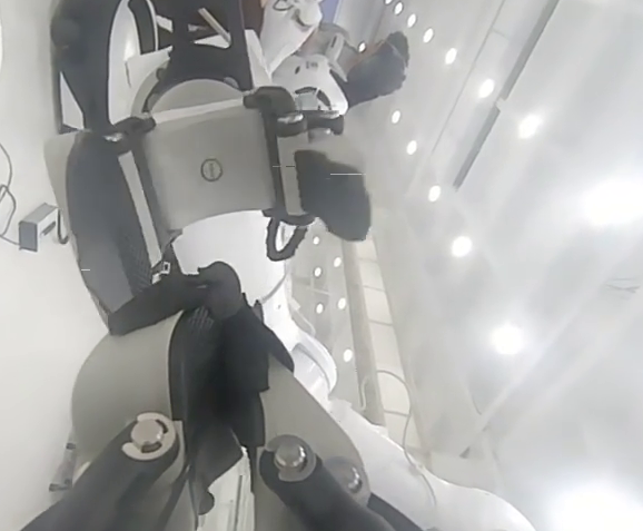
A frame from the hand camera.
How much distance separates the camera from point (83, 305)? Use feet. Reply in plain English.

Around 10 feet.

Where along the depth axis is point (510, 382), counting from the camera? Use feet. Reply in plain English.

Approximately 18 feet.

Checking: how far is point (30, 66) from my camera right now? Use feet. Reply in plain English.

6 feet or so.

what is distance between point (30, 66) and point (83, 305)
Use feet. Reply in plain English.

6 feet

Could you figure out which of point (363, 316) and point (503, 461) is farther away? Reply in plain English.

Point (363, 316) lies farther out.

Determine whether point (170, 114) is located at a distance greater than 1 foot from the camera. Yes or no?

no

